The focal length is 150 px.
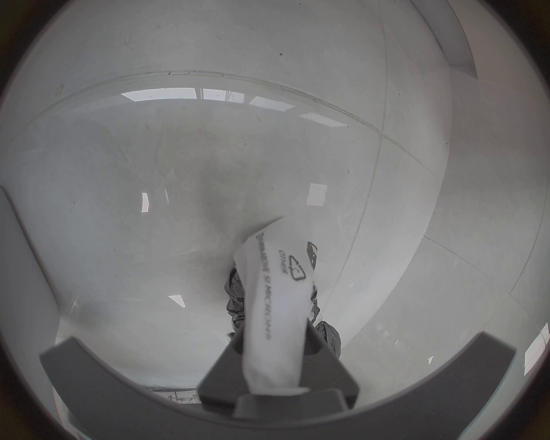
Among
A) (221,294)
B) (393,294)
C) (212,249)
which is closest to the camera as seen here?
(212,249)

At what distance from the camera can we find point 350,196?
142 mm

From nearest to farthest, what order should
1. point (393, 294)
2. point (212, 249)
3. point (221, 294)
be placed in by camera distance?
point (212, 249) → point (221, 294) → point (393, 294)

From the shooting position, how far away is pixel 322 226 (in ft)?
0.47

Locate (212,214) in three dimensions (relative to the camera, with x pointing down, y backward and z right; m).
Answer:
(-0.004, -0.099, -0.043)

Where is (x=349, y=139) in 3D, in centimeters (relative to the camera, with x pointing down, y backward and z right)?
(-7.2, -11.5, 6.7)

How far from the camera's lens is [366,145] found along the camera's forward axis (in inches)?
4.91

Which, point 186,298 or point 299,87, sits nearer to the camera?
point 299,87

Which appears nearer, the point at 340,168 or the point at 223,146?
the point at 223,146

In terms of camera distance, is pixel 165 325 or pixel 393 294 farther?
pixel 393 294

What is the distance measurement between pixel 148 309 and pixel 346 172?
8.85 inches

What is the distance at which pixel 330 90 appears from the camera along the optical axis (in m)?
0.09

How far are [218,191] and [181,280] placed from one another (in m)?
0.08

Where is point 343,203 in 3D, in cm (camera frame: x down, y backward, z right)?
(-1.7, -14.2, 7.0)

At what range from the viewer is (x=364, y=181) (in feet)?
0.47

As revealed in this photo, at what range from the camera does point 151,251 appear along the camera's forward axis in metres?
0.09

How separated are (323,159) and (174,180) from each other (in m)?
0.11

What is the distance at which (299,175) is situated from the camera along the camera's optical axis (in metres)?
0.11

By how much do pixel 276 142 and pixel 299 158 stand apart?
22mm

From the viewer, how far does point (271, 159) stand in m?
0.10

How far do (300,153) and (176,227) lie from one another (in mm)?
104

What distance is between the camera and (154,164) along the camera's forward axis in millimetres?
74

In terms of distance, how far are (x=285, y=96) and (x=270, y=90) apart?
0.036 feet
